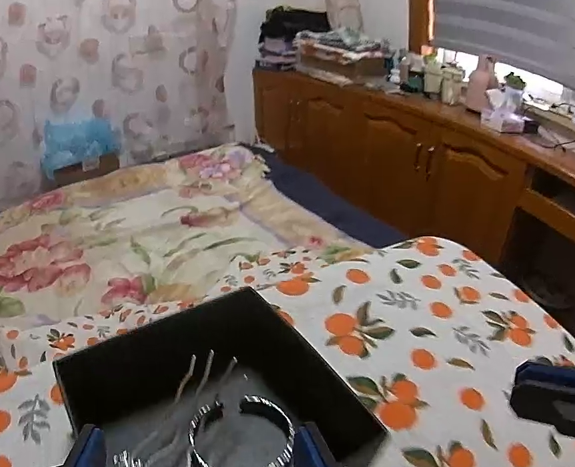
Q1. Based on this photo, what's the distance between the point at x=374, y=140 and the point at x=358, y=438? Use mm. Roughly is fine. Number only.
A1. 1580

Q2. How much farther than the point at x=487, y=337 is the point at x=374, y=140 from the camera? Use mm. Roughly is fine. Number only.
A2. 1333

Q3. Distance of the point at x=190, y=432 from the lens? Use mm. Roughly is fine. Number only.
A3. 209

Q4. How far is the point at x=509, y=428 to the point at x=190, y=432? Use mm. Roughly is fine. Number only.
A4. 223

Q5. Q: distance between the point at x=94, y=154 and the point at x=487, y=337? Use mm. Roughly is fine. Number only.
A5. 1804

